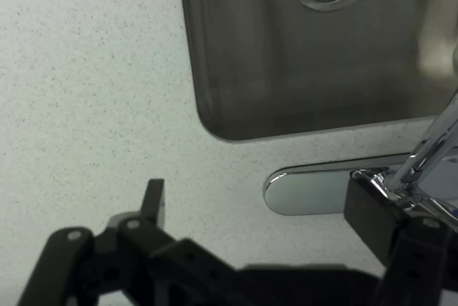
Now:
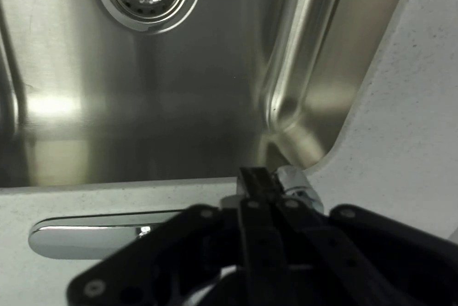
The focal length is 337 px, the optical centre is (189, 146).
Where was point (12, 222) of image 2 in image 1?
[250, 173]
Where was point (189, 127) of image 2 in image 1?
[376, 99]
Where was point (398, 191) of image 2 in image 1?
out of view
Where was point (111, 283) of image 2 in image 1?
on the gripper
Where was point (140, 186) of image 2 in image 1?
[369, 125]
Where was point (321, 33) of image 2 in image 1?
out of view
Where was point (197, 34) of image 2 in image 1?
[376, 5]
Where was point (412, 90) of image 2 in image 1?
out of view
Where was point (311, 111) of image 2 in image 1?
out of view
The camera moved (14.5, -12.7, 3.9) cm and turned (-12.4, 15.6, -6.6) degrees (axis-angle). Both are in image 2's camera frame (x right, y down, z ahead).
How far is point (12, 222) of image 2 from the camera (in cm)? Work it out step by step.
Same point in image 1: (250, 173)
Lens distortion: small
With the camera's turn undone = (250, 173) rotated by (12.4, -15.6, 6.6) degrees = (158, 101)
Parallax in x = 158 - 12 = 146 px
Pixels from centre = 158 - 189 = -31 px
Depth = (focal length · move right - pixels from centre · move ahead) / parallax = (337 · 14.5 - (-31) · 3.9) / 146 = (4886.5 - (-120.9)) / 146 = 5007.4 / 146 = 34.3 cm
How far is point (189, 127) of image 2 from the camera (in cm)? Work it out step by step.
Same point in image 1: (376, 99)
Lens distortion: small
With the camera's turn undone = (376, 99) rotated by (12.4, -15.6, 6.6) degrees = (283, 46)
Parallax in x = 283 - 189 = 94 px
Pixels from centre = 283 - 189 = 94 px
Depth = (focal length · move right - pixels from centre · move ahead) / parallax = (337 · 14.5 - 94 · 3.9) / 94 = (4886.5 - 366.6) / 94 = 4519.9 / 94 = 48.1 cm
